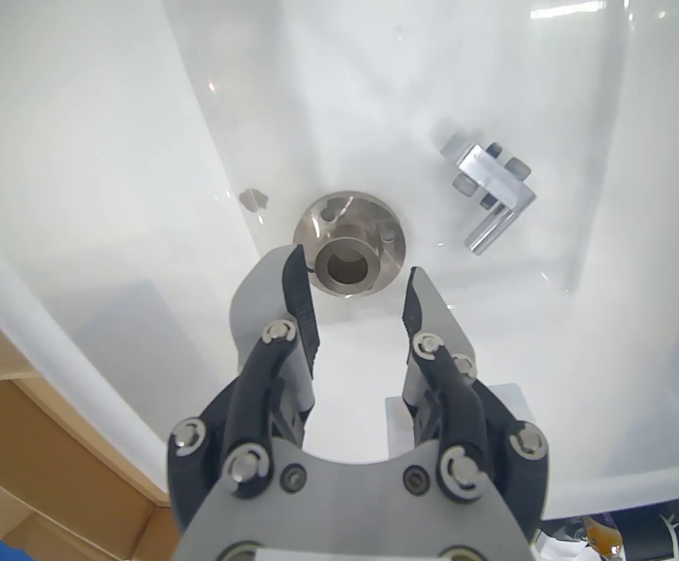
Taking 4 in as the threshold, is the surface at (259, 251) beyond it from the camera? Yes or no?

yes

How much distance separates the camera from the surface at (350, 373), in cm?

~21.1 cm

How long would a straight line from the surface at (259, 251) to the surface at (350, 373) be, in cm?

~10.9 cm

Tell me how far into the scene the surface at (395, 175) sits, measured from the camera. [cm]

~14.3 cm

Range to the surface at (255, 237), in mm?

~163 mm

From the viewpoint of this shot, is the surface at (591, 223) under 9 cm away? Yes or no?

no

